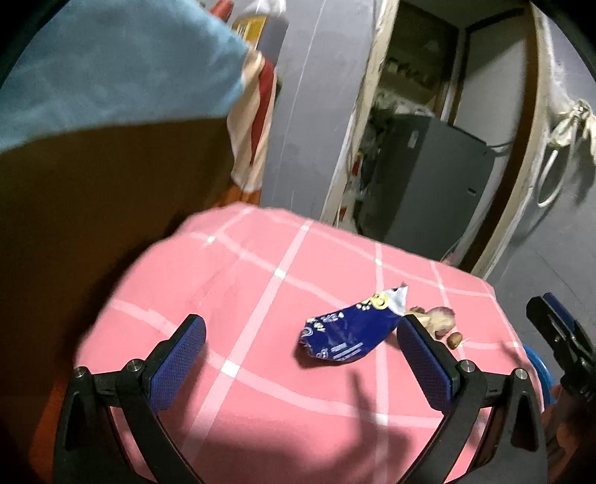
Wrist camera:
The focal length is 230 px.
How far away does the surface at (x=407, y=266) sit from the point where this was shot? about 11.8 inches
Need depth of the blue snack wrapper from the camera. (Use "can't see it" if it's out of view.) about 6.6 inches
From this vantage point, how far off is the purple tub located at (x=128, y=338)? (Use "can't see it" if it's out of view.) can't see it
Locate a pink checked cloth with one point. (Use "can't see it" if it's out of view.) (x=261, y=268)
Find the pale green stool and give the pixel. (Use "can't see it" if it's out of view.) can't see it
